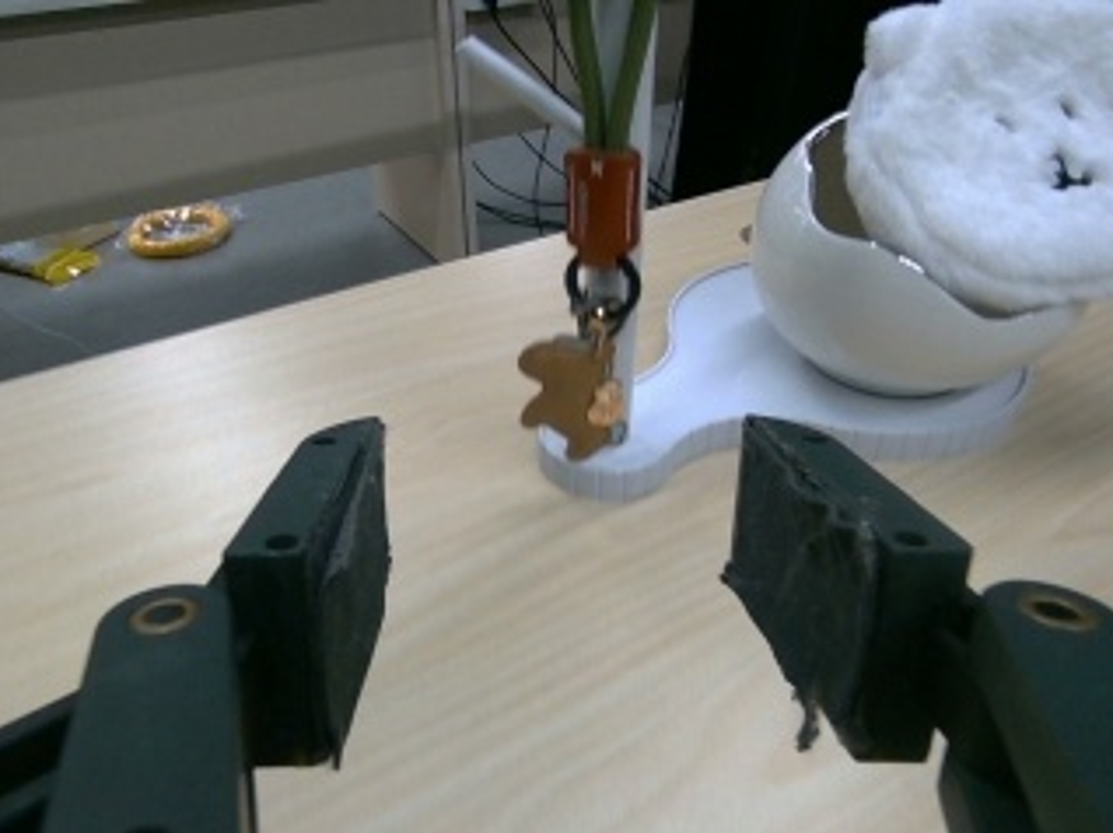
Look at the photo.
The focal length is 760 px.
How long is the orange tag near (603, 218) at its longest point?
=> 0.038m.
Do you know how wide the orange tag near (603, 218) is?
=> 0.023m.
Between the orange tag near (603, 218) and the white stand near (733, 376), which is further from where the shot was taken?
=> The white stand.
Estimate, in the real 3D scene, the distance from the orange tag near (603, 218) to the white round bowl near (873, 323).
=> 0.120m.
